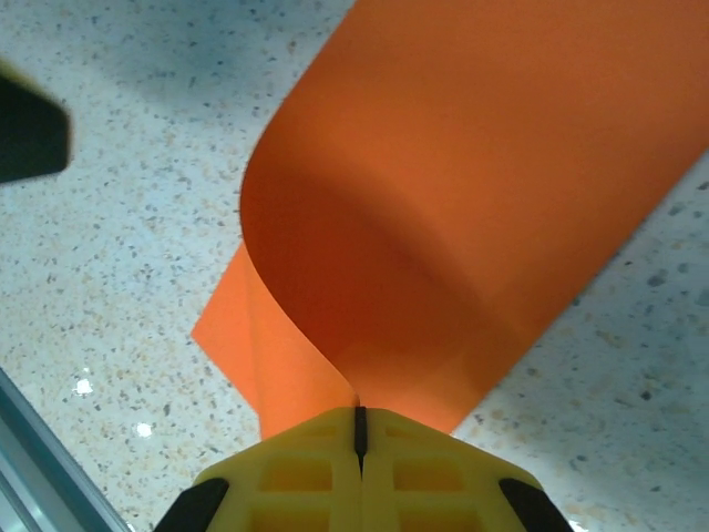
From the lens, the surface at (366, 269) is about 0.13 m away.
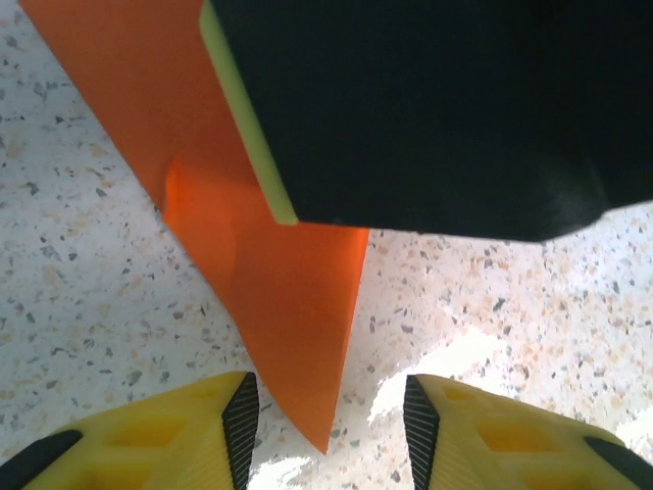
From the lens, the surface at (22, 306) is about 0.11 m away.
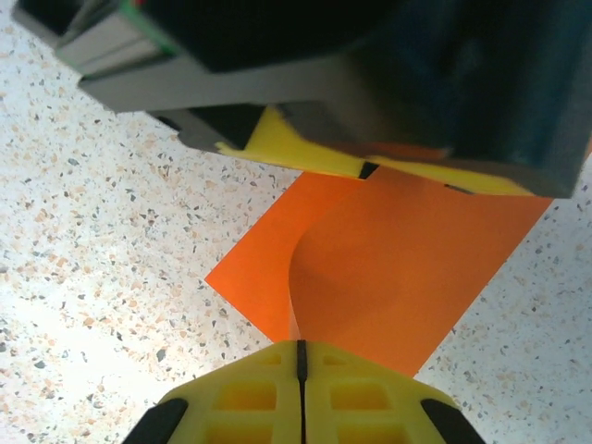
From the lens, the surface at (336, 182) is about 0.16 m away.
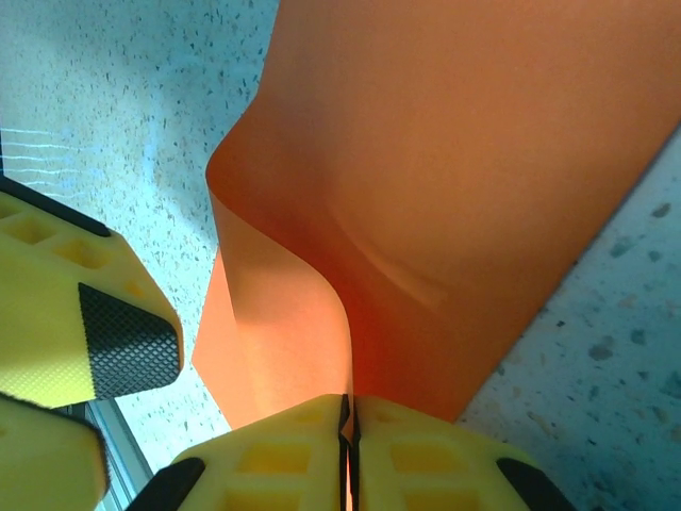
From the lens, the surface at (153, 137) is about 0.18 m away.
